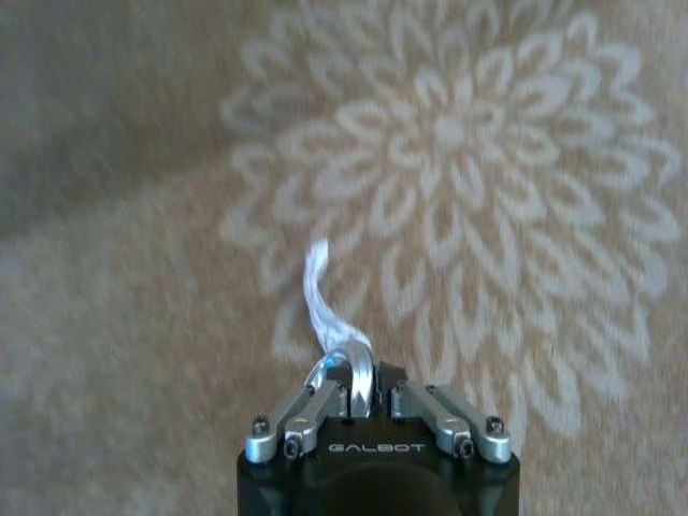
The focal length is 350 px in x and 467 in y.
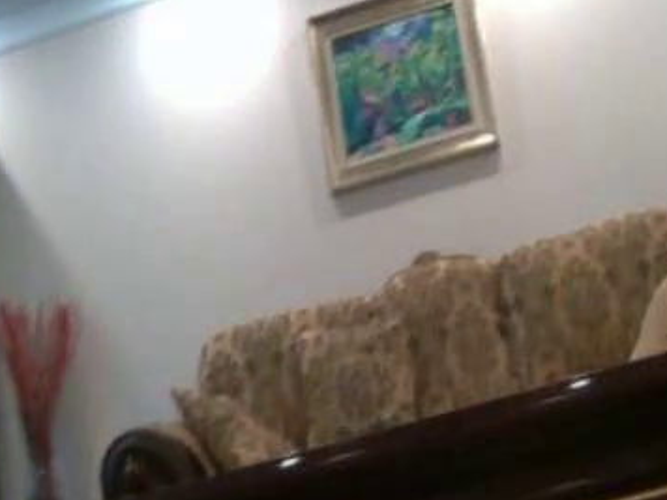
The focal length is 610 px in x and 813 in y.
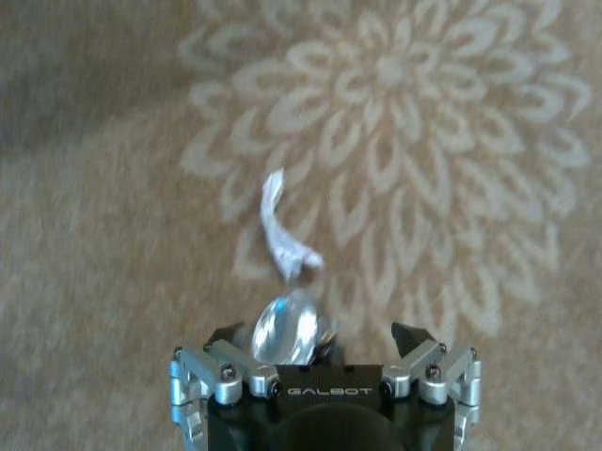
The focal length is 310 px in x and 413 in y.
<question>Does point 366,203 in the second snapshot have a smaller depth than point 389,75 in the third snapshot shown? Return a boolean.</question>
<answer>false</answer>
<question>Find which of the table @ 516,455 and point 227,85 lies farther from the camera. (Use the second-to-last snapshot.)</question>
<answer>point 227,85</answer>
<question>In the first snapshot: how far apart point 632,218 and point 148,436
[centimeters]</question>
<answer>39.5 cm</answer>
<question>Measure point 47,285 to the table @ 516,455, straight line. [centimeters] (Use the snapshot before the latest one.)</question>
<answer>287.1 cm</answer>
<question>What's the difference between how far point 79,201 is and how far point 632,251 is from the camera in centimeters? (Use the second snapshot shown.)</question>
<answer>76.7 cm</answer>
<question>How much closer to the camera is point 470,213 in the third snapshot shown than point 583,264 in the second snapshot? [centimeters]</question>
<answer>202.2 cm</answer>
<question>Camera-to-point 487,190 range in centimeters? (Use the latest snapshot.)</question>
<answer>31.9 cm</answer>
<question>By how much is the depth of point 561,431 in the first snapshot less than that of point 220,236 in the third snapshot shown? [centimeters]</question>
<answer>5.5 cm</answer>
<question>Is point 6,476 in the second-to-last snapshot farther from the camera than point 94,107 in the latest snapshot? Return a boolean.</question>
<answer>true</answer>
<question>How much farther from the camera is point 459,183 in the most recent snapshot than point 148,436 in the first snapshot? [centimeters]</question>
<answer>8.0 cm</answer>
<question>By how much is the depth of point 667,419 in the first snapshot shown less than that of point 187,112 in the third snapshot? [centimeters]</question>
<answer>8.9 cm</answer>
